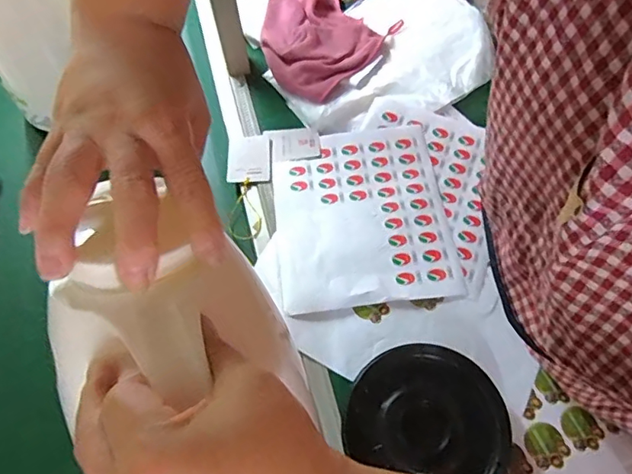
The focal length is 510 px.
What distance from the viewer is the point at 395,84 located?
664mm

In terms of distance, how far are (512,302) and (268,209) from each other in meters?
0.283

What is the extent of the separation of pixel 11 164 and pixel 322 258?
0.416 m

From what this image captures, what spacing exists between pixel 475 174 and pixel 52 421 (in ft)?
1.661

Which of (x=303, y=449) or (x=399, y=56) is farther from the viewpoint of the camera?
(x=399, y=56)

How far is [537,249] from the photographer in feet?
1.172

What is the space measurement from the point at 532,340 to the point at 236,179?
0.361m

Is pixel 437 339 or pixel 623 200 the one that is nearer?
pixel 623 200

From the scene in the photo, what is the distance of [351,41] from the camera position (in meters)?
0.690

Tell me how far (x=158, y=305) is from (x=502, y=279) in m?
0.292

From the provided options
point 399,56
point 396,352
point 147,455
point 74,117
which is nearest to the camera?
point 147,455

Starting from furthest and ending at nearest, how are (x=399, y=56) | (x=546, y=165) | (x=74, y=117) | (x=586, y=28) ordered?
(x=399, y=56), (x=546, y=165), (x=74, y=117), (x=586, y=28)

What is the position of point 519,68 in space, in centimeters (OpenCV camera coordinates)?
(11.7, -9.6, 28.5)

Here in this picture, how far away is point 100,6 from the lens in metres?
0.267

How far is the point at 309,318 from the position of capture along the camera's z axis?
1.685 ft

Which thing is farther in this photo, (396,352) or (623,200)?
(396,352)

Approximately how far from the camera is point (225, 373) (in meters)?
0.232

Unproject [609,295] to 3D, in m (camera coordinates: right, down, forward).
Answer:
(0.150, 0.030, 0.257)

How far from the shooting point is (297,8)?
70.2 centimetres

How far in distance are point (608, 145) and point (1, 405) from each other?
552mm

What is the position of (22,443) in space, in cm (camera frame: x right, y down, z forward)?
(-26.6, 18.8, 48.2)

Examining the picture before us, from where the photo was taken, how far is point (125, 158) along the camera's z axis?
24.9cm

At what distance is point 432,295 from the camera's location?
517 mm
